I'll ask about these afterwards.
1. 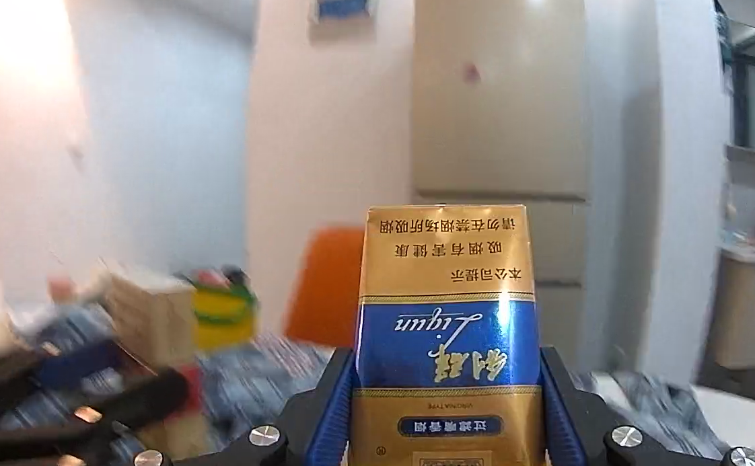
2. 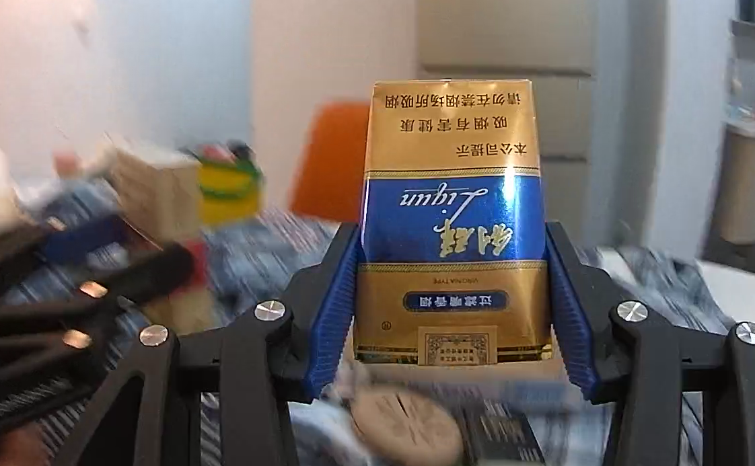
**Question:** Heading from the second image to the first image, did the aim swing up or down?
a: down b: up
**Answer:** b

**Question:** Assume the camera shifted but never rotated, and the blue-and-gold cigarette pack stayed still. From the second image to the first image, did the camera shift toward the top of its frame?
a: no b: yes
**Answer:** b

